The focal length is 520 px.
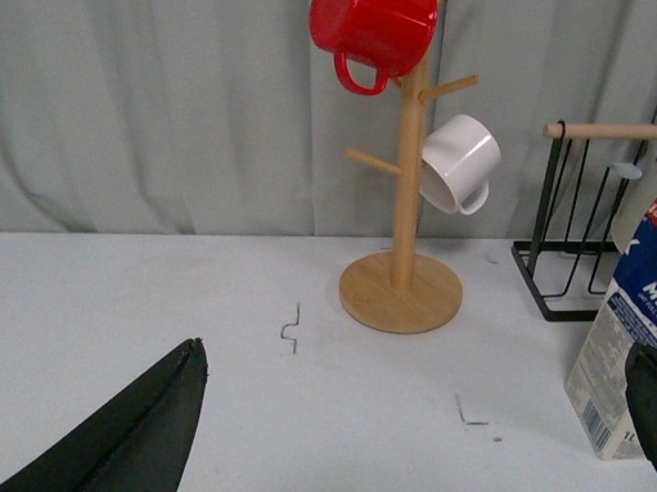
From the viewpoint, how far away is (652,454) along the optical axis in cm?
8.8

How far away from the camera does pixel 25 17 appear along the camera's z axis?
0.476m

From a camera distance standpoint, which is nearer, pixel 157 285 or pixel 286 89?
pixel 286 89

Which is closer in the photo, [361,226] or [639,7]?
[639,7]

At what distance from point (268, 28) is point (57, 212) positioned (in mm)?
357

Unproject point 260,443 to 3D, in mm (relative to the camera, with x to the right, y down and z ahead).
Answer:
(-51, 149, 392)

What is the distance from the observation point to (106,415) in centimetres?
7.9

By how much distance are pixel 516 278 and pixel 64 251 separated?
0.527 metres

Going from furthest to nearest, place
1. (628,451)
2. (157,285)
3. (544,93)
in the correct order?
1. (157,285)
2. (544,93)
3. (628,451)

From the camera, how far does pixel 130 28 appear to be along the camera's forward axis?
494 millimetres

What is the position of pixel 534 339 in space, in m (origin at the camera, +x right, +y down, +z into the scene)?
(0.196, 0.090, 0.479)

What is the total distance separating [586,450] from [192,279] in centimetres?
41.2

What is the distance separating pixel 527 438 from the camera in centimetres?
38.5

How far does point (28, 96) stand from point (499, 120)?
484mm

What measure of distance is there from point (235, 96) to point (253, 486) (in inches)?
14.03

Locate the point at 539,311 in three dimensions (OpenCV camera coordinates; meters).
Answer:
(0.216, 0.067, 0.513)

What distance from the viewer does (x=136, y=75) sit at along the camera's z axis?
0.520m

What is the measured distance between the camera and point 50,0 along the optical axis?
46.6 centimetres

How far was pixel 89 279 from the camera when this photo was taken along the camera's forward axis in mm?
577

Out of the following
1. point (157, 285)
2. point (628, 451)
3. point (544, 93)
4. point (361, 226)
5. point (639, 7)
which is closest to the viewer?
point (628, 451)

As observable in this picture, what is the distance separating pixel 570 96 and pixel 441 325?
0.270 m

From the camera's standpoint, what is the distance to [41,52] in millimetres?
495

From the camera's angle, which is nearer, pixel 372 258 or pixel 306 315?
pixel 306 315
